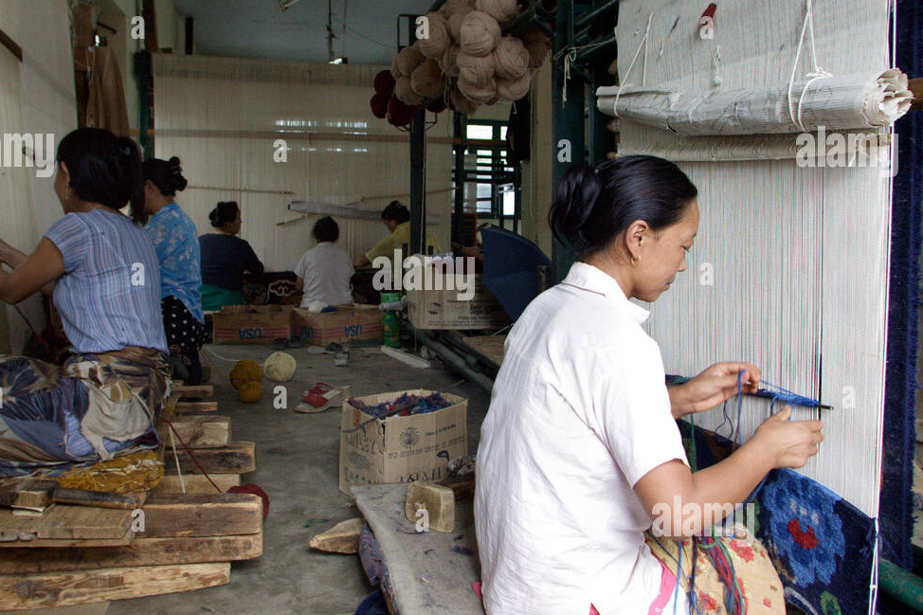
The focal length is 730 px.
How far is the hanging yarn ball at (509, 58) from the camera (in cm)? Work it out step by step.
Opposite edges: (509, 35), (509, 80)
True size ≈ 18.5 cm
Apparent size = 80 − 35 = 45 px
Distance = focal length × true size ÷ apparent size = 730 × 18.5 ÷ 45 = 300.1 cm
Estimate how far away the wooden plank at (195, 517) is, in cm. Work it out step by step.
Opposite edges: (144, 518), (262, 512)
True size ≈ 33.2 cm
Apparent size = √((262 − 144)² + (518 − 512)²) = 118 px
Distance = focal length × true size ÷ apparent size = 730 × 33.2 ÷ 118 = 205.4 cm
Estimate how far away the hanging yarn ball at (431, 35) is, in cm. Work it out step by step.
Opposite edges: (435, 12), (435, 59)
True size ≈ 21.7 cm
Apparent size = 59 − 12 = 47 px
Distance = focal length × true size ÷ apparent size = 730 × 21.7 ÷ 47 = 337.0 cm
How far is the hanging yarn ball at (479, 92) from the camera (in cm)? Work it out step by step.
Opposite edges: (458, 90), (497, 92)
True size ≈ 16.4 cm
Apparent size = √((497 − 458)² + (92 − 90)²) = 39 px
Distance = focal length × true size ÷ apparent size = 730 × 16.4 ÷ 39 = 307.0 cm
